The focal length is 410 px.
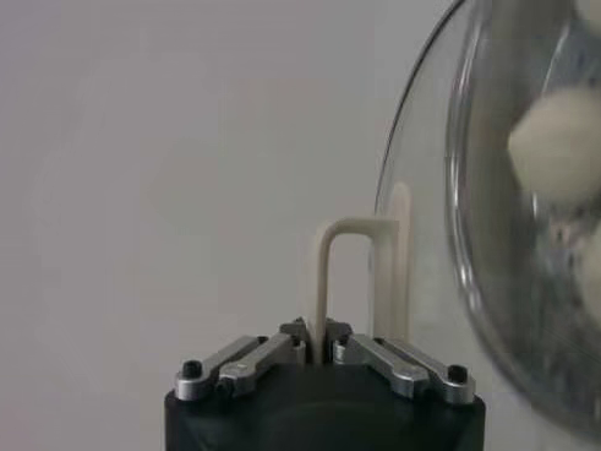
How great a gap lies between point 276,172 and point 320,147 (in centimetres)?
6.0

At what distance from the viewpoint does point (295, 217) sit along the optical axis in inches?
19.07

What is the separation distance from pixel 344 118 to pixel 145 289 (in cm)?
31.7

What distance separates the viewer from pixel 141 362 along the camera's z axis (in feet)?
1.597

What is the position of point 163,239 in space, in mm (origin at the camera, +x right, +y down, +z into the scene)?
(-165, 17, 484)

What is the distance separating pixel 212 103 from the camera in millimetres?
482

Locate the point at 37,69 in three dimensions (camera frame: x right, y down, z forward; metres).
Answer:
(-0.326, -0.193, 0.495)

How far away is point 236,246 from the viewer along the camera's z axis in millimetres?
485

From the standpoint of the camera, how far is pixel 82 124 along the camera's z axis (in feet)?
1.612

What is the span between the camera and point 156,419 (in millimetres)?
487

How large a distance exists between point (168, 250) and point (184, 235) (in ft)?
0.086

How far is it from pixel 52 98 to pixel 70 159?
0.080 m

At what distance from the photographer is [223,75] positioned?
48.3 cm

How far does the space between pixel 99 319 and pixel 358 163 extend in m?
0.366

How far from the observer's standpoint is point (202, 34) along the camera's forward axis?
1.584ft

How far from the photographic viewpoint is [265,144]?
484 millimetres

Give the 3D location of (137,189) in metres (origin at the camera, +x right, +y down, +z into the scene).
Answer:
(-0.196, -0.043, 0.484)

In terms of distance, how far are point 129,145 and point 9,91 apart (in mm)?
170
